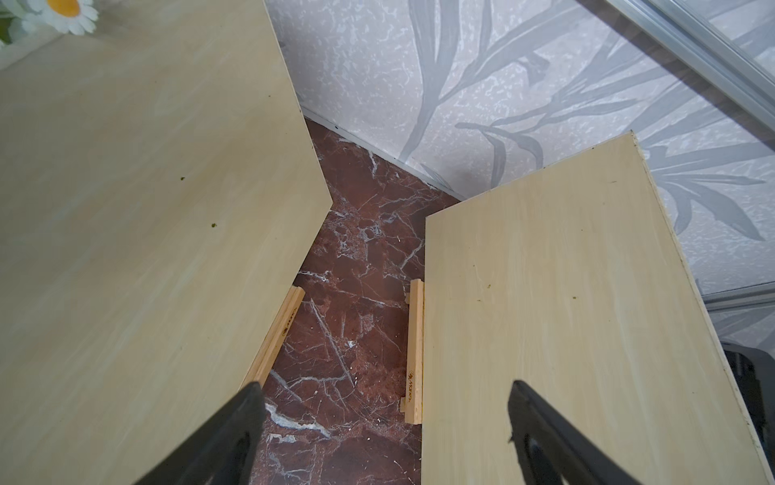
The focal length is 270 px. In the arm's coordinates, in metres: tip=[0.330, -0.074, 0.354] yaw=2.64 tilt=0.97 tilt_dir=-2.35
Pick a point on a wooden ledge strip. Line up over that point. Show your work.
Wooden ledge strip: pixel (415, 348)
Spot straight below the gripper: (297, 385)
Offset right in the picture ≈ 0.145 m
Offset up in the picture ≈ 0.042 m
Picture right, in the arm's axes = (cos(yaw), sin(yaw)) = (cos(2.64), sin(2.64)) = (-0.877, 0.481)
Picture up, in the arm's axes = (-sin(yaw), cos(yaw)) = (-0.481, -0.877)
Move = offset right · picture right + offset up · picture up = 0.145 · (-0.877, 0.481) + 0.042 · (-0.481, -0.877) = (-0.147, 0.033) m
New position = tip + move = (0.330, -0.074) + (-0.147, 0.033) = (0.183, -0.041) m
Length of the move = √((-0.147)² + 0.033²) = 0.151 m
Lined up already (within 0.02 m)? 0.151 ≥ 0.02, so no
